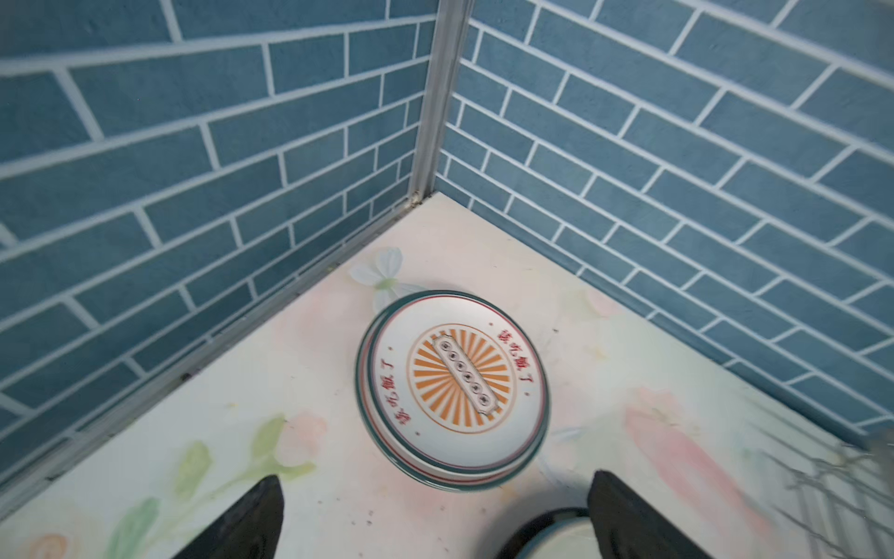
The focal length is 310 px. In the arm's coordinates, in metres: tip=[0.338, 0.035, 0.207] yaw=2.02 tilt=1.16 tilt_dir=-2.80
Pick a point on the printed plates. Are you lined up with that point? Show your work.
Printed plates: at (452, 382)
Spot straight below the gripper: (366, 544)
Offset right in the image ≈ 0.064 m
Offset up in the image ≈ 0.118 m
Image right, in the arm's axes = (cos(yaw), sin(yaw)) = (cos(2.02), sin(2.02)) = (-0.434, 0.901)
Image up, in the arm's axes = (-sin(yaw), cos(yaw)) = (-0.901, -0.434)
Move = offset right · image right + offset up · image up = 0.064 · (-0.434, 0.901) + 0.118 · (-0.901, -0.434) = (-0.134, 0.006) m
New position = tip + move = (0.338, 0.035) + (-0.134, 0.006) = (0.204, 0.041) m
Length of the move = √((-0.134)² + 0.006²) = 0.134 m
Lined up (within 0.02 m)? 0.134 ≥ 0.02, so no
